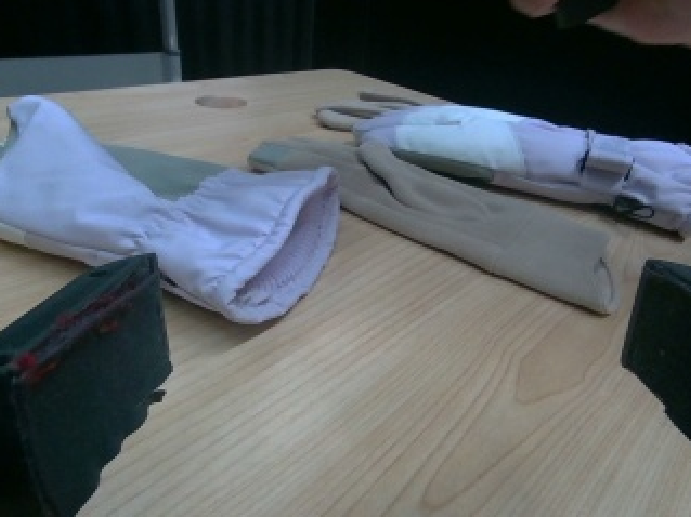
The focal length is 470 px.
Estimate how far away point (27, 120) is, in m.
0.236
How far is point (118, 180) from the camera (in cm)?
20.9
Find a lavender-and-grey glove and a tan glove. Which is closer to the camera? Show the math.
Lavender-and-grey glove: pixel (161, 215), depth ≈ 20.0 cm
Tan glove: pixel (477, 215), depth ≈ 28.2 cm
Compare the depths: 20.0 < 28.2
Answer: lavender-and-grey glove
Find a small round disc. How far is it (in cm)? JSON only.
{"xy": [219, 102], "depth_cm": 46.4}
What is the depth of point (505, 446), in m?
0.158
